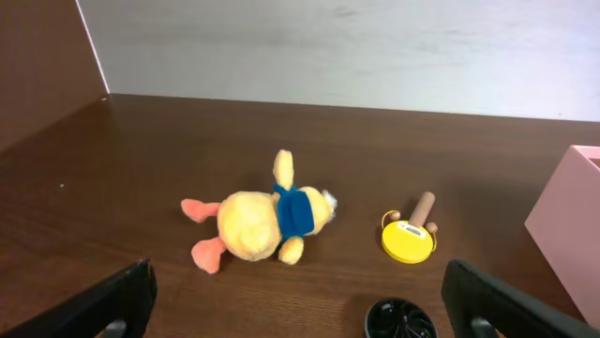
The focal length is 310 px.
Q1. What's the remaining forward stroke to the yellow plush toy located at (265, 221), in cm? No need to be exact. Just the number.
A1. 16

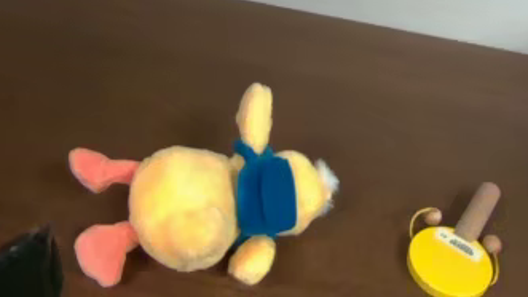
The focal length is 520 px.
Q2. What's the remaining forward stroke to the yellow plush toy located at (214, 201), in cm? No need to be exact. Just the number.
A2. 14

